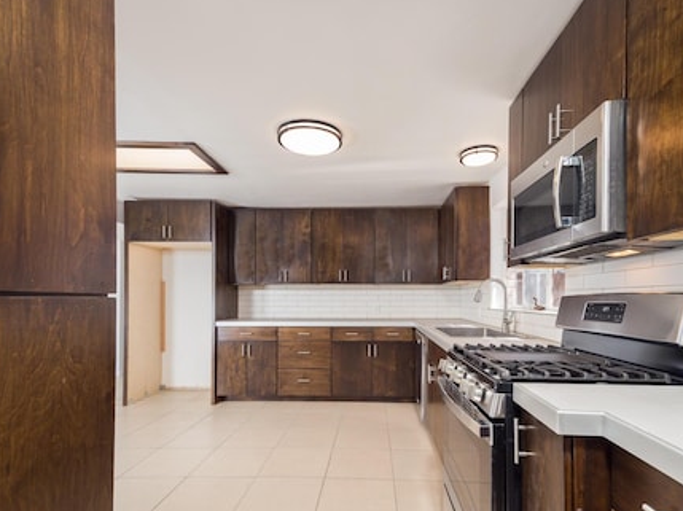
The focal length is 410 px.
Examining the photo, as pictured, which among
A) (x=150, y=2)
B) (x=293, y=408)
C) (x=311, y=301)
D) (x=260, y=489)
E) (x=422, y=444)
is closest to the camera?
(x=150, y=2)

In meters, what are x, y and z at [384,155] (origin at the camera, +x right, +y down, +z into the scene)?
(0.33, -0.71, 3.11)

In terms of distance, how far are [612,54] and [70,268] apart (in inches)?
63.1

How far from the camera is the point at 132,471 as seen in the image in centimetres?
273

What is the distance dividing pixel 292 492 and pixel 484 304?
244 cm

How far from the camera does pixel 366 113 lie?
2428 mm

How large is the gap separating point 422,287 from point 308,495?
122 inches

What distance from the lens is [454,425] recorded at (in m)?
1.65

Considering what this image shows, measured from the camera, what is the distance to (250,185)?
13.2 feet

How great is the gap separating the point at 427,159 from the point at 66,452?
2856 mm

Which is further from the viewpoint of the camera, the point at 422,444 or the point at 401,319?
the point at 401,319

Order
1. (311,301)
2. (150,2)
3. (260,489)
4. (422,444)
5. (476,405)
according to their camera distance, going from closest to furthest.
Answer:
(476,405) < (150,2) < (260,489) < (422,444) < (311,301)

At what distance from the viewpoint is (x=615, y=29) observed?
128 cm

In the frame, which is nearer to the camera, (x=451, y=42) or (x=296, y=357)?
(x=451, y=42)

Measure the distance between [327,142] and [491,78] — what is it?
3.40 ft

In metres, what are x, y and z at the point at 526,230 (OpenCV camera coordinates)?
(0.86, -0.11, 1.86)

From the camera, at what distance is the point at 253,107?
94.4 inches

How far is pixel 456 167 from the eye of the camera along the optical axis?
3.34 meters

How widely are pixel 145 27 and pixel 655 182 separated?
185 cm

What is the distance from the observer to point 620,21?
125 cm

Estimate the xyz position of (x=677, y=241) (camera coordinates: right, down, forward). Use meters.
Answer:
(1.04, -0.04, 1.21)

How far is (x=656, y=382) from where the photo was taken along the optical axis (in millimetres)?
1080

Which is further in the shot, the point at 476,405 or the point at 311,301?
the point at 311,301
